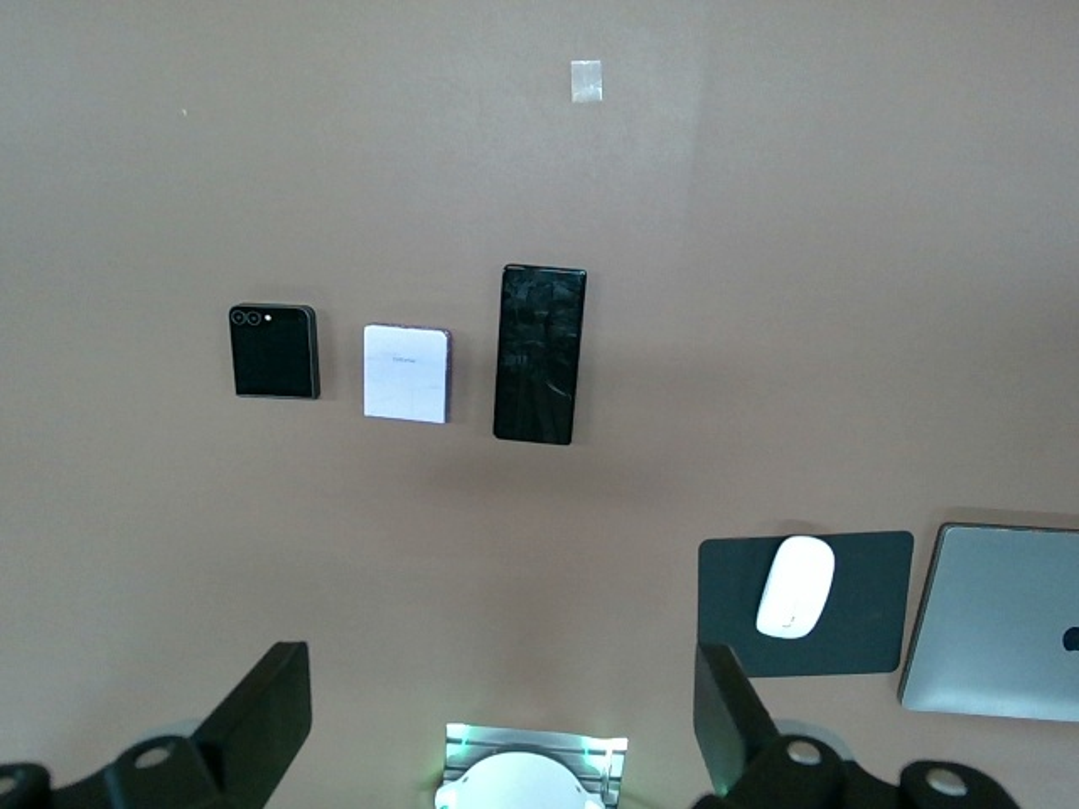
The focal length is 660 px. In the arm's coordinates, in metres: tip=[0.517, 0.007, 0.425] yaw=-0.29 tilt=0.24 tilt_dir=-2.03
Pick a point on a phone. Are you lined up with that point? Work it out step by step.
Phone: pixel (542, 319)
Spot straight below the gripper: (551, 327)
Offset right in the picture ~ -0.008 m
Offset up in the picture ~ 0.008 m
Picture right, in the arm's axes = (cos(yaw), sin(yaw)) = (cos(-0.29), sin(-0.29)) = (0.958, -0.286)
Picture up, in the arm's axes = (-sin(yaw), cos(yaw)) = (0.286, 0.958)
Move = offset right * picture right + offset up * picture up = -0.008 * (0.958, -0.286) + 0.008 * (0.286, 0.958) = (-0.005, 0.010) m
New position = tip + move = (0.517, 0.007) + (-0.005, 0.010) = (0.512, 0.017) m
Length of the move = sqrt((-0.005)**2 + 0.010**2) = 0.011 m
Lined up (within 0.02 m)? 0.011 < 0.02, so yes
